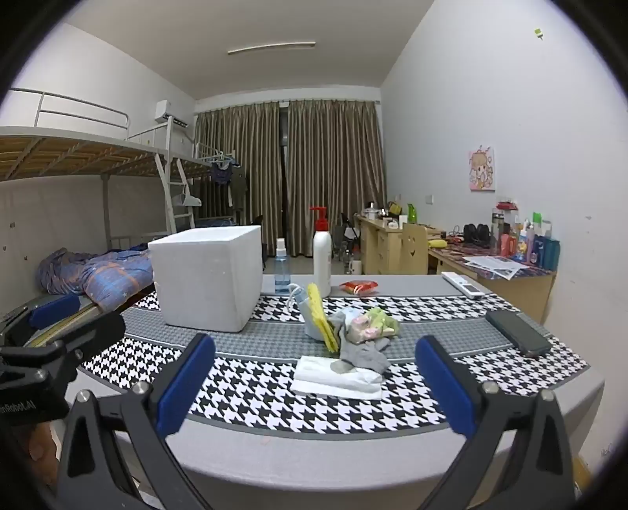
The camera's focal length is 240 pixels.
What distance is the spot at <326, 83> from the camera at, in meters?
about 3.341 m
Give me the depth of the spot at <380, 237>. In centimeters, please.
about 216.6 cm
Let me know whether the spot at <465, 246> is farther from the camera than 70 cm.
yes
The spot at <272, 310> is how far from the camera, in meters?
about 0.483 m
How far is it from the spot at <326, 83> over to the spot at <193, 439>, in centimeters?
about 467.8 cm
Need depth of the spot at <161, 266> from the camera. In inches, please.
about 14.1 in
